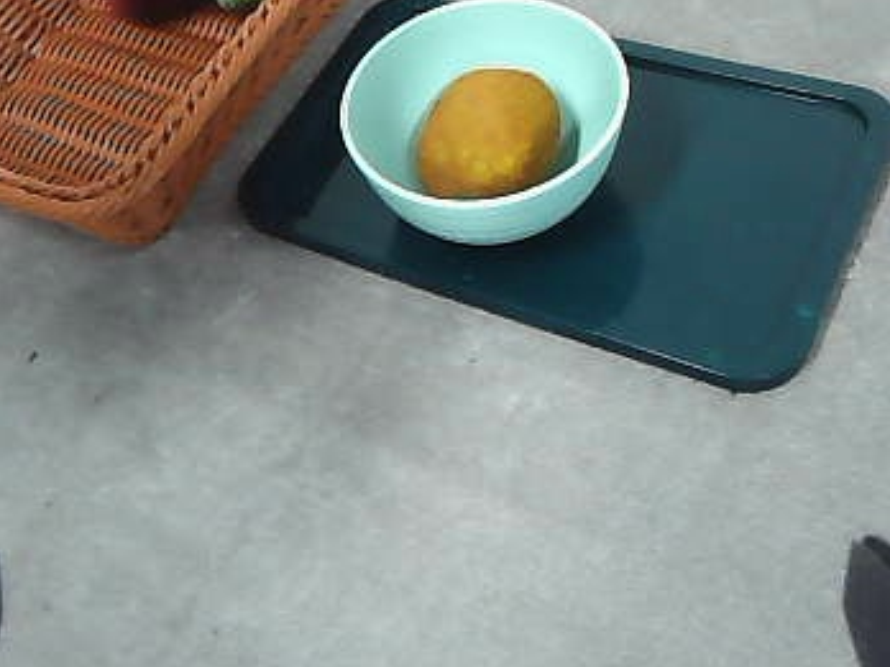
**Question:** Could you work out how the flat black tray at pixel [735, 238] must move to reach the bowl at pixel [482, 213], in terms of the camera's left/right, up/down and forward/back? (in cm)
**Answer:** left 10.7, then up 0.8, then back 3.5

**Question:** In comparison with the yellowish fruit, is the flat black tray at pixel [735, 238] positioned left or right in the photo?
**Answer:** right

